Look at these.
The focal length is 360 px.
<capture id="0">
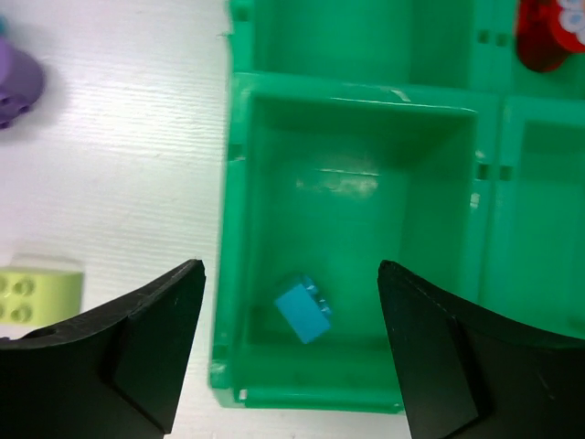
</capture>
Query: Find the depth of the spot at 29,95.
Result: 21.8 cm.
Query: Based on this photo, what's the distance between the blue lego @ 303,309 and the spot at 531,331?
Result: 14.0 cm.
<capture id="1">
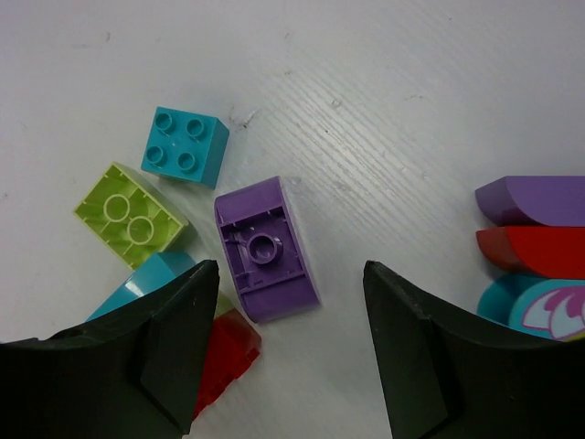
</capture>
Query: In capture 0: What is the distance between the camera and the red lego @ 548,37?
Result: 21.8 cm.
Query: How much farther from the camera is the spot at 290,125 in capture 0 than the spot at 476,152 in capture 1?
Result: 3.9 cm.
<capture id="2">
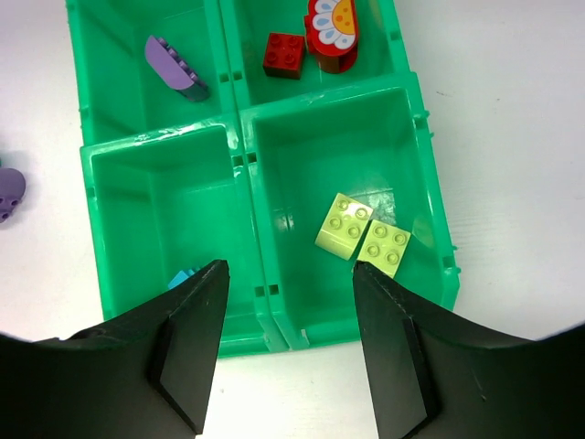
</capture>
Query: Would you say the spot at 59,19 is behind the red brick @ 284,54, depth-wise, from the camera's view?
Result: Yes.
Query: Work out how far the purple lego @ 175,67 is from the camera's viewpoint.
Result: 30.7 cm.
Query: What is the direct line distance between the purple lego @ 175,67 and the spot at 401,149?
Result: 20.2 cm.
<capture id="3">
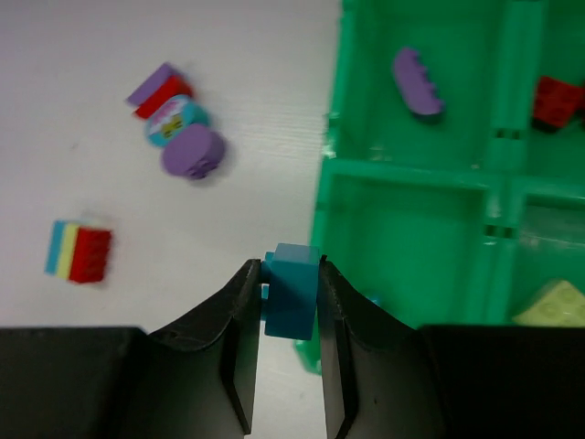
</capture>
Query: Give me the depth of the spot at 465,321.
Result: 22.9 cm.
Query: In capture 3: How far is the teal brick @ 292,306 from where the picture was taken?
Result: 13.8 cm.
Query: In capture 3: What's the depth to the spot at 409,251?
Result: 31.1 cm.
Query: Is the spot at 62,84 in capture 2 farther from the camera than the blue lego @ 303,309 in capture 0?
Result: Yes.
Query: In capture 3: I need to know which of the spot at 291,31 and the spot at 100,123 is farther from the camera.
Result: The spot at 100,123.
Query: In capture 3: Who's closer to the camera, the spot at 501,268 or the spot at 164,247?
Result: The spot at 501,268.
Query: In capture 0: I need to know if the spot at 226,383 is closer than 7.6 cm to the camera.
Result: No.
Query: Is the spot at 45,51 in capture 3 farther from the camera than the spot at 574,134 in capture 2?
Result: Yes.
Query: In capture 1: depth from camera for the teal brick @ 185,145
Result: 16.5 cm.
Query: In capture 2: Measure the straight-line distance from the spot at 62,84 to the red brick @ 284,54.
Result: 23.4 cm.
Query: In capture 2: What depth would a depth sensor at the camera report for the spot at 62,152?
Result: 35.8 cm.
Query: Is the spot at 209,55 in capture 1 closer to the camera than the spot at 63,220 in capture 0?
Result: Yes.
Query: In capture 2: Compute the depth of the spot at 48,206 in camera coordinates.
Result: 35.5 cm.
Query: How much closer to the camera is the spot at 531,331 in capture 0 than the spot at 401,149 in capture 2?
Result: 19.7 cm.
